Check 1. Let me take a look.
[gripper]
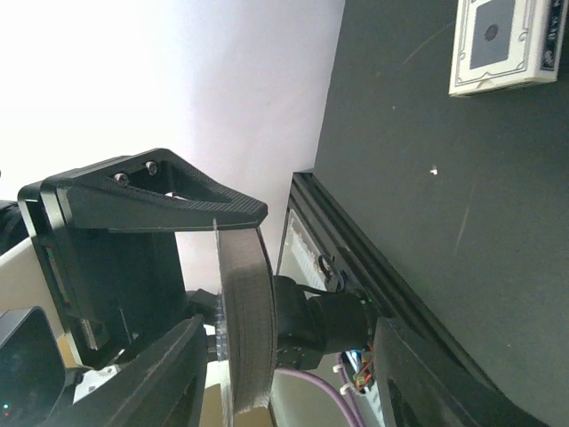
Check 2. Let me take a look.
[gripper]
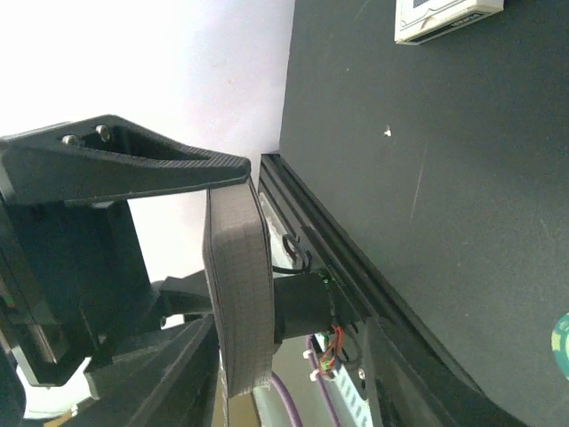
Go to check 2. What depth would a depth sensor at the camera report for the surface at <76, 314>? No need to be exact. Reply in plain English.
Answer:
Looks like 14 cm.
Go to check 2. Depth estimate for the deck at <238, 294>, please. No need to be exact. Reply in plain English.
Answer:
Close to 10 cm.
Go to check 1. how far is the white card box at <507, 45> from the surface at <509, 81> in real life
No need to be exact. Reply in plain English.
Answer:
approx 2 cm
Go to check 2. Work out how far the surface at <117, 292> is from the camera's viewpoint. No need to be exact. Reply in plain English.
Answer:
I'd estimate 17 cm.
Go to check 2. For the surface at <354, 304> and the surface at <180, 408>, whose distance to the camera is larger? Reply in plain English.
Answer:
The surface at <354, 304> is farther.
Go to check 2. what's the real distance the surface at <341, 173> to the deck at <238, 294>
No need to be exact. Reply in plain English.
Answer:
Straight line: 27 cm.
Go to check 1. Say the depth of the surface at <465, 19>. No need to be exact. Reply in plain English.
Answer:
Roughly 24 cm from the viewpoint.
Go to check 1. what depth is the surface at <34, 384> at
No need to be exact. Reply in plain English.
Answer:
13 cm or so.
